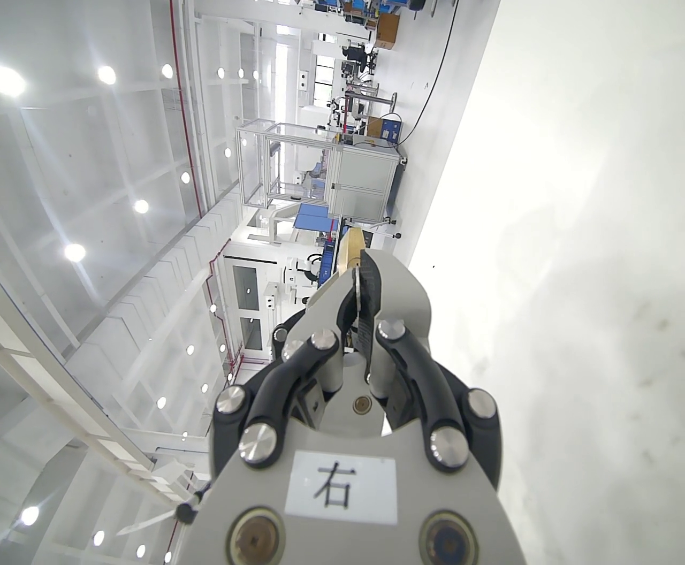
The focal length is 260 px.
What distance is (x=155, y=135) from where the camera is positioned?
15.255ft

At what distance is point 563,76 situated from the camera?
0.722 ft

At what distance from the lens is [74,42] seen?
2801mm

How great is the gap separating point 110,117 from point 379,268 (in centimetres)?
546.1

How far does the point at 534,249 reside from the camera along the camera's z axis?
246 mm

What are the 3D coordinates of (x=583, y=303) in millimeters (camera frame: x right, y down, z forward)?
(186, 26, 190)

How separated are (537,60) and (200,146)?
6.608 meters

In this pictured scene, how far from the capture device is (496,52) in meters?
0.333

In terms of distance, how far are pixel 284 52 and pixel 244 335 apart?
7.475 meters

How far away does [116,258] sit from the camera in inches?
161.45

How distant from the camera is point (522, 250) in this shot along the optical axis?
26.2 centimetres

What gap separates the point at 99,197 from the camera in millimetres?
3746

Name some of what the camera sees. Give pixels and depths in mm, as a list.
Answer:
- key [358, 283]: 144 mm

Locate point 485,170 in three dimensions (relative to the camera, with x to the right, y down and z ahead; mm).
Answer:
(194, -133, 343)

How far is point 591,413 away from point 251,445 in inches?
9.16

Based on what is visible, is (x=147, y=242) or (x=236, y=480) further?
(x=147, y=242)

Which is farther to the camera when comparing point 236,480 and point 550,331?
point 550,331

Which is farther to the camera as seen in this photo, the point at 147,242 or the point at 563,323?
the point at 147,242
